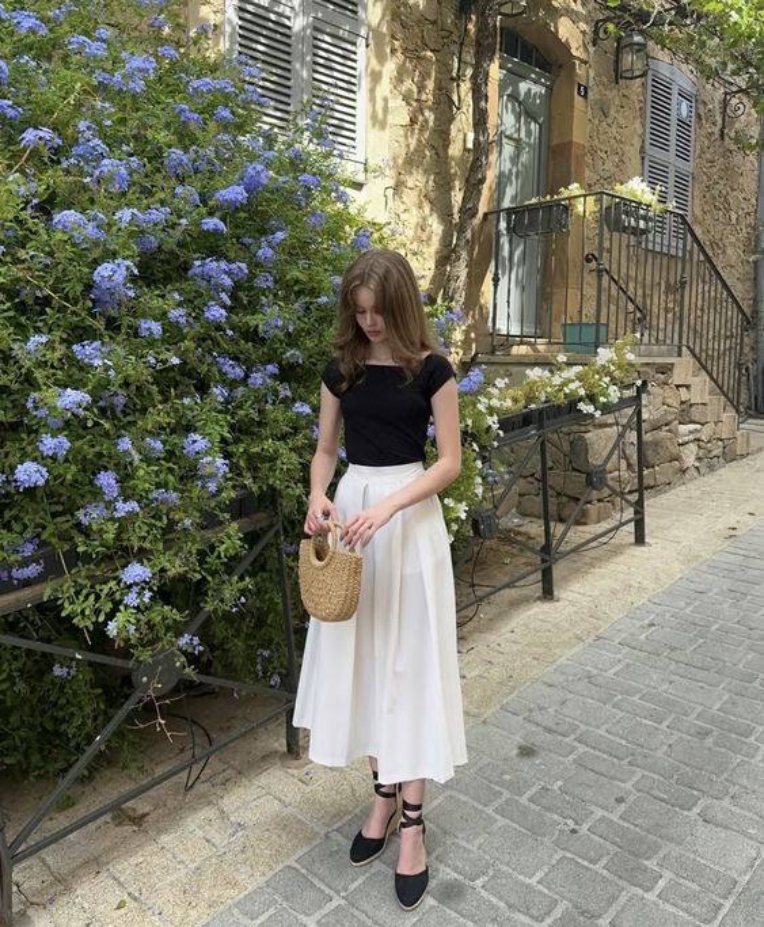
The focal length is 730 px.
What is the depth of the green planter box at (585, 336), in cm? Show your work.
Endpoints: (562, 337), (607, 337)
Physical size ≈ 37.8 cm
Apparent size = 607 - 562 = 45 px
Depth = focal length · physical size / apparent size = 730 · 37.8 / 45 = 613.2 cm
